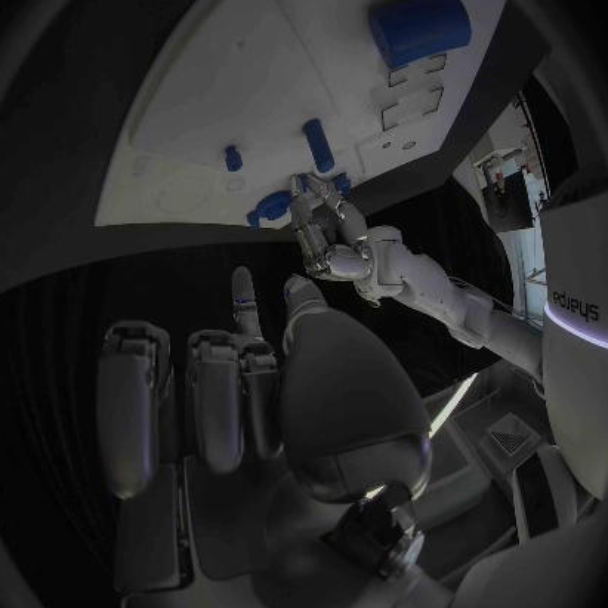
What's the z-distance of the spot at (249, 117) from the camera in inches? Answer in a sentence.
The range from the camera to the spot at (249, 117) is 4.6 inches.
which of the spot at (315, 172) and the spot at (271, 138) does the camera see from farther away
Answer in a sentence.
Of the spot at (315, 172) and the spot at (271, 138), the one sitting further away is the spot at (315, 172).
What is the range offset of the spot at (410, 346) behind the spot at (119, 203) in inches? Answer in a sentence.
In this image, the spot at (410, 346) is behind the spot at (119, 203) by roughly 46.3 inches.
